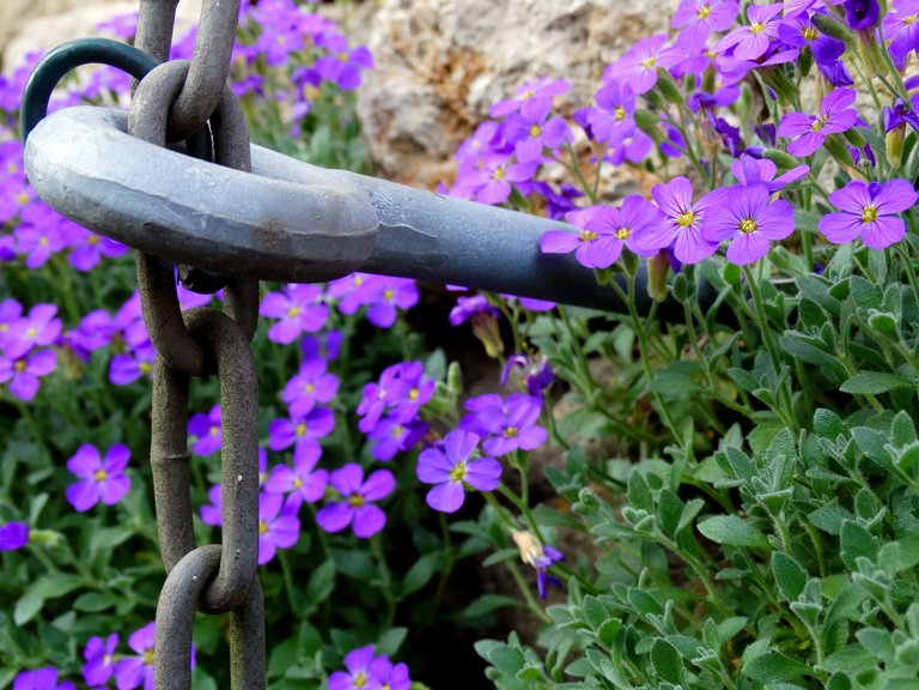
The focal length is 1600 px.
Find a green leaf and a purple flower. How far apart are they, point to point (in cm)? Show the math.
Green leaf: at (732, 532), depth ≈ 33.7 cm
Purple flower: at (748, 222), depth ≈ 32.6 cm
Difference across the image ≈ 6.5 cm
Depth difference = 33.7 - 32.6 = 1.1 cm
Distance = √(difference across the image² + depth difference²) = √(6.5² + 1.1²) = 6.6 cm
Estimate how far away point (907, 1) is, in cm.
34.5
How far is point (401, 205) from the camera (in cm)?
30.4
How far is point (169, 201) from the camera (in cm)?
23.9
